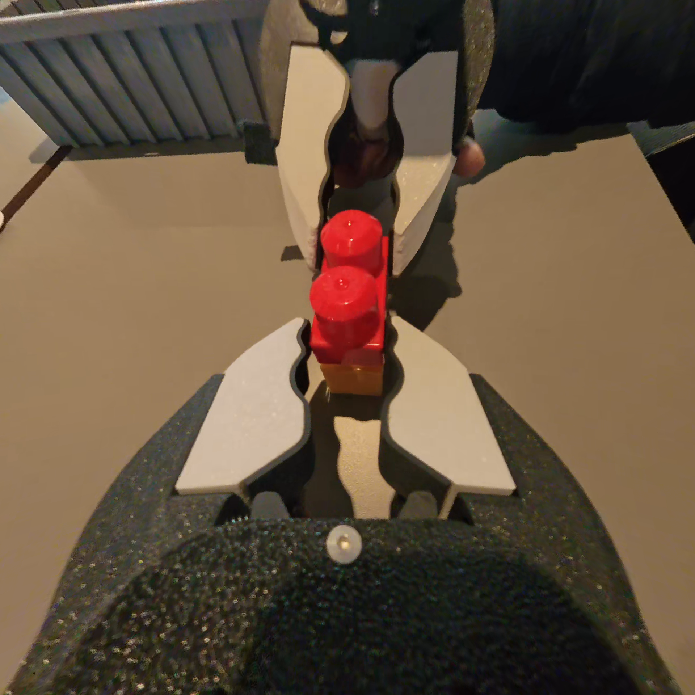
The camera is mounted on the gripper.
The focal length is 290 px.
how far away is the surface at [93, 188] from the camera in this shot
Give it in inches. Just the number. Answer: 11.8
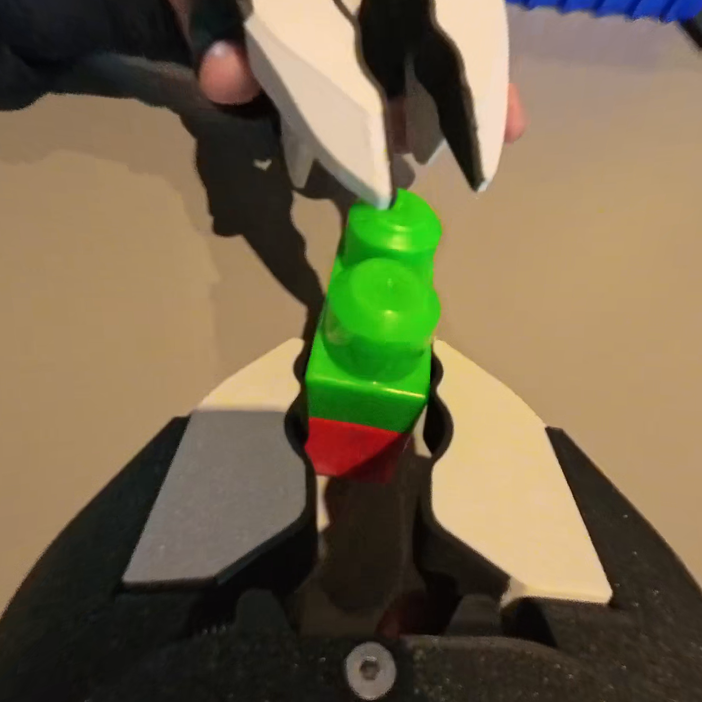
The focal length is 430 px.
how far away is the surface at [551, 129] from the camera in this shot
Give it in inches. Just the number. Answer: 11.2
